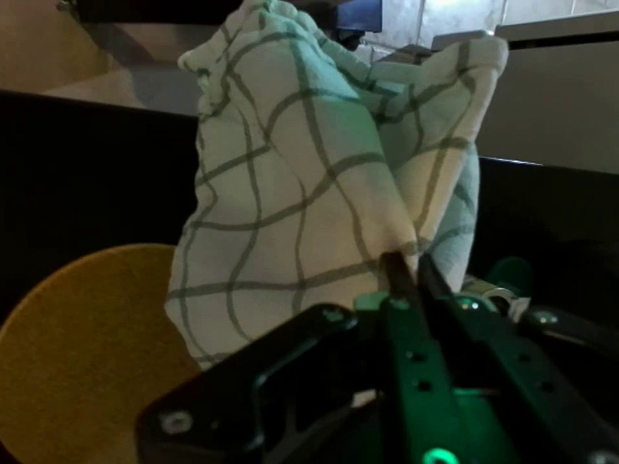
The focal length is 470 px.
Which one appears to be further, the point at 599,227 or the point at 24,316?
the point at 599,227

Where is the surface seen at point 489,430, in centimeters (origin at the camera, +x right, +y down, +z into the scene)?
(3.3, 3.6, 8.5)

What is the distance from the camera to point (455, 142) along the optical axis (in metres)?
0.17

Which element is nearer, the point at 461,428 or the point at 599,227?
the point at 461,428

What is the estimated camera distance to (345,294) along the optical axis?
173 mm

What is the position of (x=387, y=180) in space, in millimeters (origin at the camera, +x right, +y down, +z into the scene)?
(28, -18, 168)

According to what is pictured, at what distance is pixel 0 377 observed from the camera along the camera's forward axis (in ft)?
0.97

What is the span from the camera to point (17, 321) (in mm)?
292

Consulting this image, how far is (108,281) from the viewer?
31.0 centimetres

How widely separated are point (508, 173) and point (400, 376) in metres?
0.43

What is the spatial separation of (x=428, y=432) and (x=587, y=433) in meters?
0.03

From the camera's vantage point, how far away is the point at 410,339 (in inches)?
4.09

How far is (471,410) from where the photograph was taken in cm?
9.0

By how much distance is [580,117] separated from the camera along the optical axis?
779 mm

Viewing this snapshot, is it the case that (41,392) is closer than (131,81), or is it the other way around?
(41,392)

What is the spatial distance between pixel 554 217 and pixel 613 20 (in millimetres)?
424

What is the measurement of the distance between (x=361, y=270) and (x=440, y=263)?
2.9 cm
